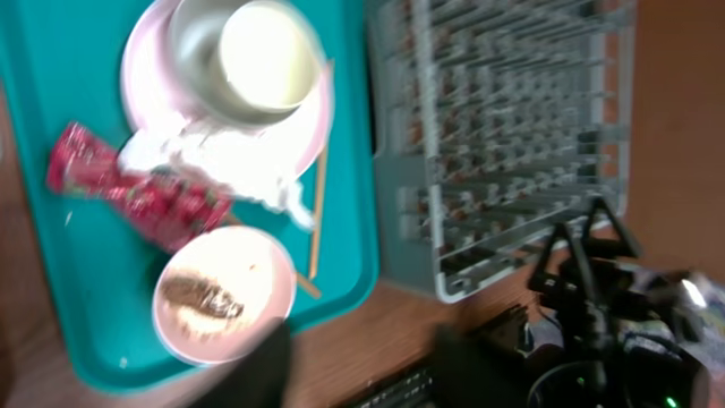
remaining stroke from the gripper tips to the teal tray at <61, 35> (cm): 22.9
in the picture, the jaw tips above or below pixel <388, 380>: above
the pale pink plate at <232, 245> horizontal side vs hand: left
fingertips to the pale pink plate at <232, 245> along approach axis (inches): 8.8
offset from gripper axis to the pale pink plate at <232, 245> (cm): left 12.3, then down 11.5
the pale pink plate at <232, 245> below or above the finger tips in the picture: above
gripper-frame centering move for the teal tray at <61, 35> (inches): left 8.9, then up 2.6
